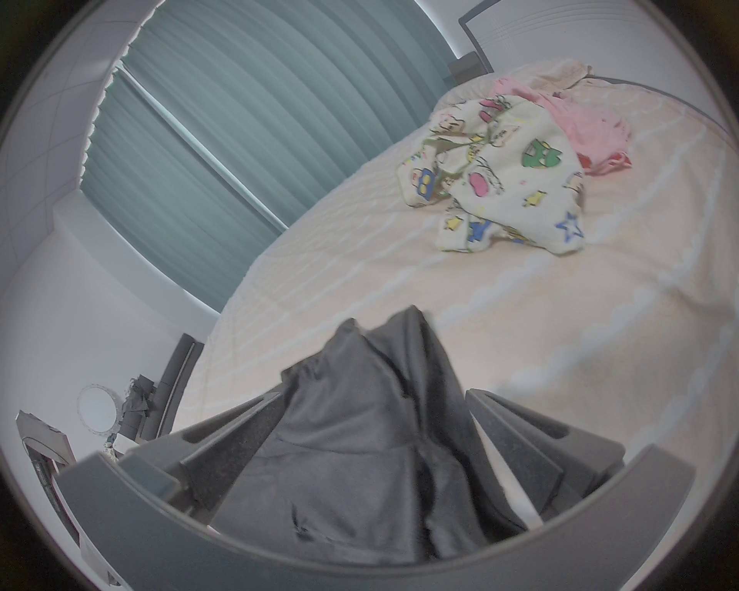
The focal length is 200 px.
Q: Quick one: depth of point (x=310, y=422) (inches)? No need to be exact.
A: 7
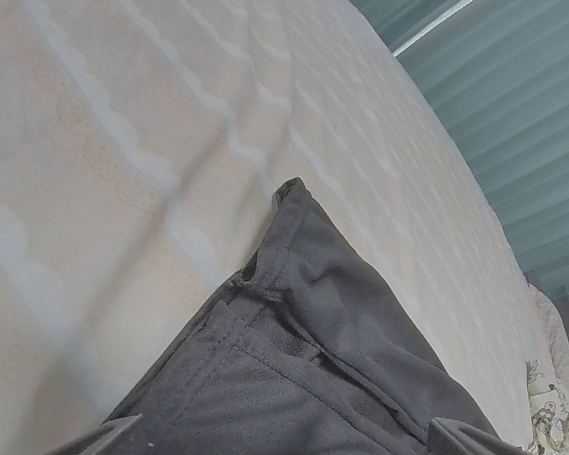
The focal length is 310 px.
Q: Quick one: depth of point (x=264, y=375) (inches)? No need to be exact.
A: 5
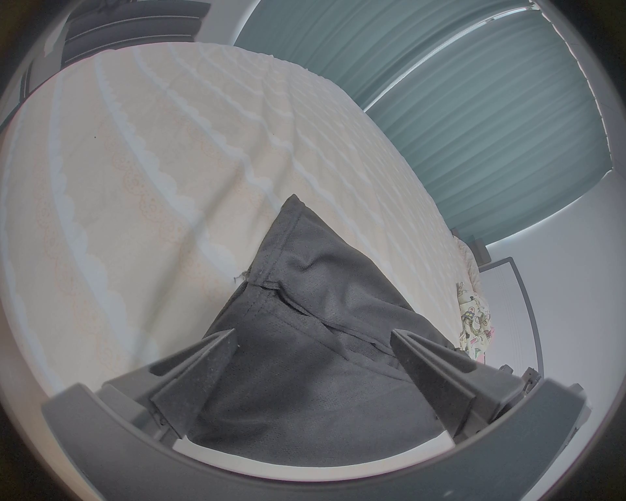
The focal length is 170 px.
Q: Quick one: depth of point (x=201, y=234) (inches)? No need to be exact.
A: 4
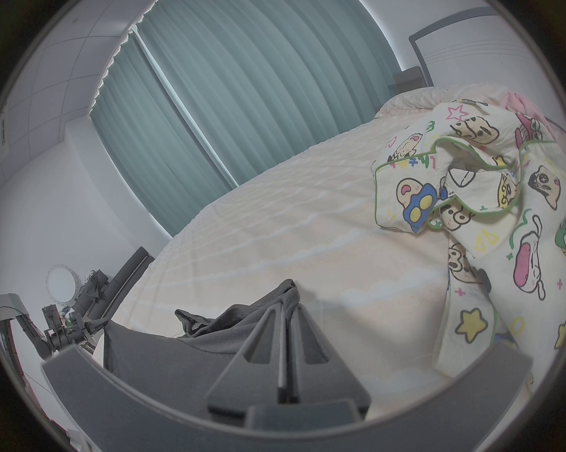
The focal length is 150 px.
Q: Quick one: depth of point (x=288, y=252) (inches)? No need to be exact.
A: 9
